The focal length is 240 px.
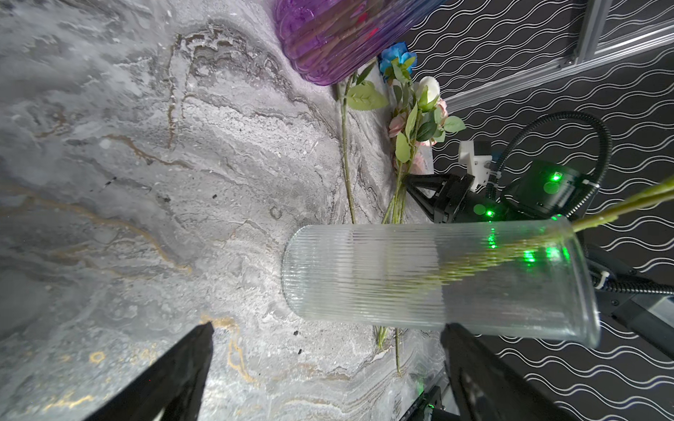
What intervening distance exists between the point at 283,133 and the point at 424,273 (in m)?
0.176

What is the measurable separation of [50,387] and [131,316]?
34mm

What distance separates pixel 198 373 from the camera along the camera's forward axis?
0.284ft

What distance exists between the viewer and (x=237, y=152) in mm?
194

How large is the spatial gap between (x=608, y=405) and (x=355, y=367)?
1.994 ft

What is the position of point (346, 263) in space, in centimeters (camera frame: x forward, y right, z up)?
(19.8, 0.7, -3.9)

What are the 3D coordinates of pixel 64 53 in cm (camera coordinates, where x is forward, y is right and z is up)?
(11.5, -14.0, 7.5)

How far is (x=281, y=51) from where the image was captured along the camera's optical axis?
24.8cm

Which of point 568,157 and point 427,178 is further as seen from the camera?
point 568,157

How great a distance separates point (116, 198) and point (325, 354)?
22.4cm

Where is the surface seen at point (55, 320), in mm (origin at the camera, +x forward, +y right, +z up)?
(109, -128, -47)

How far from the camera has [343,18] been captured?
218 mm

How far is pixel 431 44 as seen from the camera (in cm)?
62.9

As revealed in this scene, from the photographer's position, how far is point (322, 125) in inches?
11.69

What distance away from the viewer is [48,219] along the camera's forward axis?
108 millimetres

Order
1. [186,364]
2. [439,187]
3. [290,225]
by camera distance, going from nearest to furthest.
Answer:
[186,364], [290,225], [439,187]

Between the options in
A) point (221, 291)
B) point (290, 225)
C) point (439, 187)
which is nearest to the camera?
point (221, 291)

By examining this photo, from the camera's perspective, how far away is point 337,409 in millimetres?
269

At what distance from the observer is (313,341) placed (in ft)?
0.816

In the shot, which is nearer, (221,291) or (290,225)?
(221,291)

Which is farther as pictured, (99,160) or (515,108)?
(515,108)

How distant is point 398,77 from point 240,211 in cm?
40.7

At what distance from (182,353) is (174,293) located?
0.089m
